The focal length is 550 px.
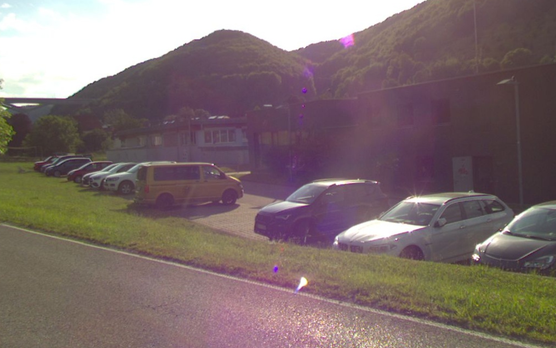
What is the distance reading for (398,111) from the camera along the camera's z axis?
29.3m

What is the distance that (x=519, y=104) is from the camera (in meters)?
22.7

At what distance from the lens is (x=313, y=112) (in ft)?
118

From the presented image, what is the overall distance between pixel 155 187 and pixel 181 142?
43.2 m

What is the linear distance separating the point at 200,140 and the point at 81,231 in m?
51.4

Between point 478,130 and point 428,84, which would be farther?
point 428,84

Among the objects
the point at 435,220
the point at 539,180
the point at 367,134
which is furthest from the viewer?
the point at 367,134

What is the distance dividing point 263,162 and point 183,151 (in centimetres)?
2875

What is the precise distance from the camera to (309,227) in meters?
15.3

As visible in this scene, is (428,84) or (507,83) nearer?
(507,83)

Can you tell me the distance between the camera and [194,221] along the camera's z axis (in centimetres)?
2065

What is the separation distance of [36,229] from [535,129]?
19.4 metres

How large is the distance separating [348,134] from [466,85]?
9201 mm

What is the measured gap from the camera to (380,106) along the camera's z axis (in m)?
30.5

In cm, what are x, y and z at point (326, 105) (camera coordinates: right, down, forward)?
(318, -434, 3551)

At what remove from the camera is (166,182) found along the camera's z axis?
2351 cm

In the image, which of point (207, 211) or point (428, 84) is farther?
point (428, 84)

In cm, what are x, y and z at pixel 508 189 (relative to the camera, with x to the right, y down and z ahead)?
(1003, 64, 2361)

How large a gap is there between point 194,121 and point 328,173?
3018 cm

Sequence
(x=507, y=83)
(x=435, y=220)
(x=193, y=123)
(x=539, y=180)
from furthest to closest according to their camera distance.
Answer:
(x=193, y=123)
(x=539, y=180)
(x=507, y=83)
(x=435, y=220)

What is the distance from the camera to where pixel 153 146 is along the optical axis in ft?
247

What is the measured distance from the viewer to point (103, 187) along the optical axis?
31.5 metres

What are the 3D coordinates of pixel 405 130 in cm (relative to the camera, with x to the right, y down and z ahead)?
(675, -227, 2875)
